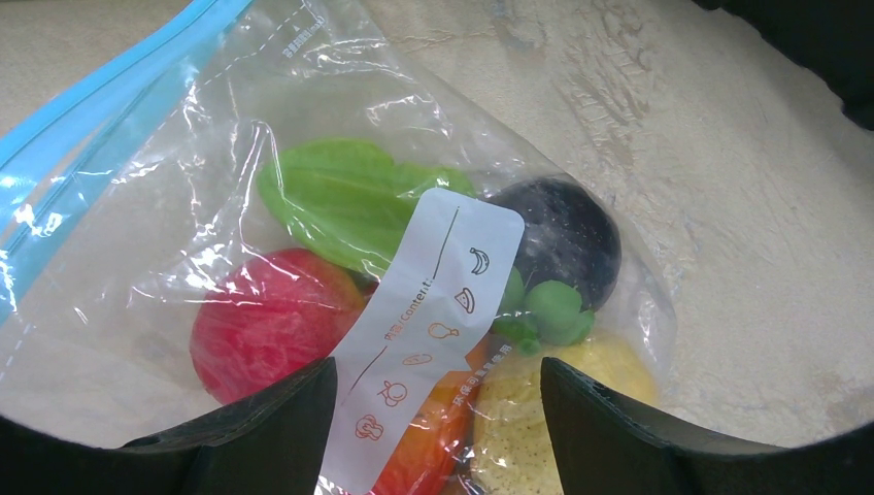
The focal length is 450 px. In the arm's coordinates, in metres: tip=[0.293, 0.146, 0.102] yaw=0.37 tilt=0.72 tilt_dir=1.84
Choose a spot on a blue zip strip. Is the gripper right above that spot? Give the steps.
Blue zip strip: pixel (31, 246)
Spot straight below the gripper: (436, 359)
Offset right in the picture ≈ -0.190 m
Offset up in the picture ≈ 0.038 m
Picture right, in the arm's axes = (cos(yaw), sin(yaw)) = (cos(0.37), sin(0.37)) = (0.932, 0.362)
Picture up, in the arm's axes = (-sin(yaw), cos(yaw)) = (-0.362, 0.932)
Move = offset right × picture right + offset up × picture up = -0.190 × (0.932, 0.362) + 0.038 × (-0.362, 0.932) = (-0.191, -0.033) m
New position = tip + move = (0.293, 0.146) + (-0.191, -0.033) = (0.102, 0.113) m
Length of the move = √((-0.191)² + (-0.033)²) = 0.194 m
Lined up (within 0.02 m)? 0.194 ≥ 0.02, so no
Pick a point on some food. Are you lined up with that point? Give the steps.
Food: pixel (341, 195)
Spot straight below the gripper: (436, 359)
Offset right in the picture ≈ -0.035 m
Offset up in the picture ≈ 0.059 m
Picture right, in the arm's axes = (cos(yaw), sin(yaw)) = (cos(0.37), sin(0.37)) = (0.932, 0.362)
Picture up, in the arm's axes = (-sin(yaw), cos(yaw)) = (-0.362, 0.932)
Move = offset right × picture right + offset up × picture up = -0.035 × (0.932, 0.362) + 0.059 × (-0.362, 0.932) = (-0.054, 0.042) m
New position = tip + move = (0.293, 0.146) + (-0.054, 0.042) = (0.239, 0.188) m
Length of the move = √((-0.054)² + 0.042²) = 0.068 m
Lined up (within 0.02 m)? 0.068 ≥ 0.02, so no
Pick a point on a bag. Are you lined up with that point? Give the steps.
Bag: pixel (271, 177)
Spot straight below the gripper: (436, 359)
Offset right in the picture ≈ -0.064 m
Offset up in the picture ≈ 0.067 m
Picture right, in the arm's axes = (cos(yaw), sin(yaw)) = (cos(0.37), sin(0.37)) = (0.932, 0.362)
Picture up, in the arm's axes = (-sin(yaw), cos(yaw)) = (-0.362, 0.932)
Move = offset right × picture right + offset up × picture up = -0.064 × (0.932, 0.362) + 0.067 × (-0.362, 0.932) = (-0.084, 0.039) m
New position = tip + move = (0.293, 0.146) + (-0.084, 0.039) = (0.209, 0.185) m
Length of the move = √((-0.084)² + 0.039²) = 0.093 m
Lined up (within 0.02 m)? 0.093 ≥ 0.02, so no
